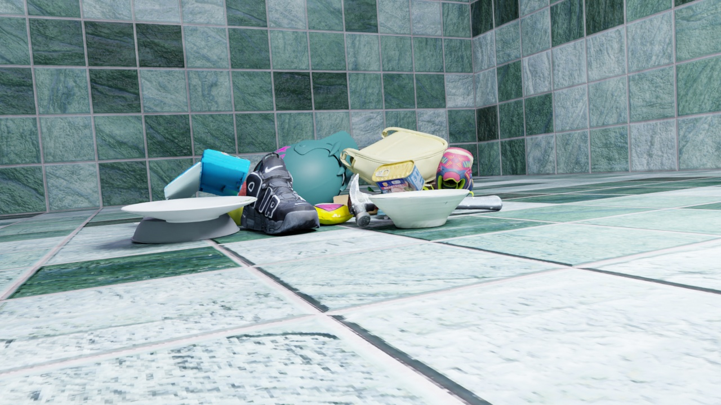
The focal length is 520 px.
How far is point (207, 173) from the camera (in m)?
1.037
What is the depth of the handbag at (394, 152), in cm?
123.6
